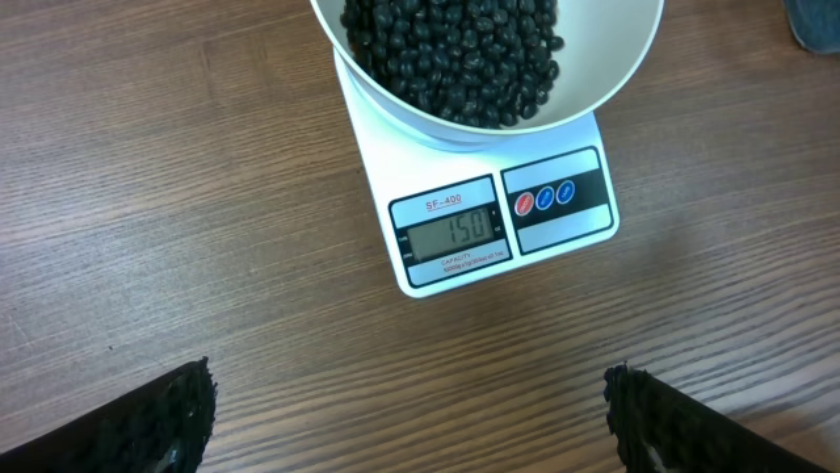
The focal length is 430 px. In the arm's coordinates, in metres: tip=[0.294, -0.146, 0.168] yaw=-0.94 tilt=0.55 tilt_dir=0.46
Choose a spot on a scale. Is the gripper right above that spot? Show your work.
Scale: at (505, 222)
Where the gripper would land: (389, 313)
Offset right in the image ≈ 0.071 m
Offset up in the image ≈ 0.058 m
Image right, in the arm's axes = (cos(yaw), sin(yaw)) = (cos(-0.94), sin(-0.94)) = (0.590, -0.808)
Image up, in the arm's axes = (-sin(yaw), cos(yaw)) = (0.808, 0.590)
Move = offset right * image right + offset up * image up = 0.071 * (0.590, -0.808) + 0.058 * (0.808, 0.590) = (0.089, -0.023) m
Target = tip + move = (0.294, -0.146) + (0.089, -0.023) = (0.383, -0.169) m
Distance to move = sqrt(0.089^2 + (-0.023)^2) = 0.092 m
Lined up (within 0.02 m)? 0.092 >= 0.02, so no
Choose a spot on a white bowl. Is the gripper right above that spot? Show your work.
White bowl: at (617, 79)
Where the gripper would land: (389, 313)
Offset right in the image ≈ 0.099 m
Offset up in the image ≈ 0.115 m
Image right, in the arm's axes = (cos(yaw), sin(yaw)) = (cos(-0.94), sin(-0.94)) = (0.590, -0.808)
Image up, in the arm's axes = (-sin(yaw), cos(yaw)) = (0.808, 0.590)
Move = offset right * image right + offset up * image up = 0.099 * (0.590, -0.808) + 0.115 * (0.808, 0.590) = (0.151, -0.012) m
Target = tip + move = (0.294, -0.146) + (0.151, -0.012) = (0.445, -0.158) m
Distance to move = sqrt(0.151^2 + (-0.012)^2) = 0.151 m
Lined up (within 0.02 m)? 0.151 >= 0.02, so no
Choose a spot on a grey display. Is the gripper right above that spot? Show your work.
Grey display: at (453, 237)
Where the gripper would land: (389, 313)
Offset right in the image ≈ 0.038 m
Offset up in the image ≈ 0.048 m
Image right, in the arm's axes = (cos(yaw), sin(yaw)) = (cos(-0.94), sin(-0.94)) = (0.590, -0.808)
Image up, in the arm's axes = (-sin(yaw), cos(yaw)) = (0.808, 0.590)
Move = offset right * image right + offset up * image up = 0.038 * (0.590, -0.808) + 0.048 * (0.808, 0.590) = (0.061, -0.002) m
Target = tip + move = (0.294, -0.146) + (0.061, -0.002) = (0.355, -0.148) m
Distance to move = sqrt(0.061^2 + (-0.002)^2) = 0.061 m
Lined up (within 0.02 m)? 0.061 >= 0.02, so no
